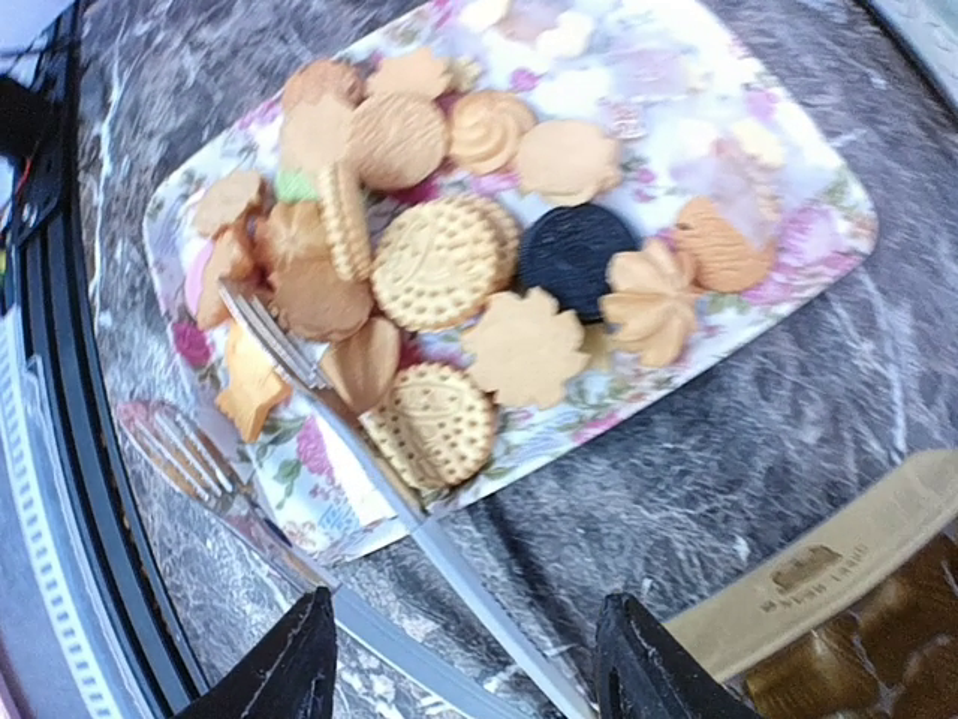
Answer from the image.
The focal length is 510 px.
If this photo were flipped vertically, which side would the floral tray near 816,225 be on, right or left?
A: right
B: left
A

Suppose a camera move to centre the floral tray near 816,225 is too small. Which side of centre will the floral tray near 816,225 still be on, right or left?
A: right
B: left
A

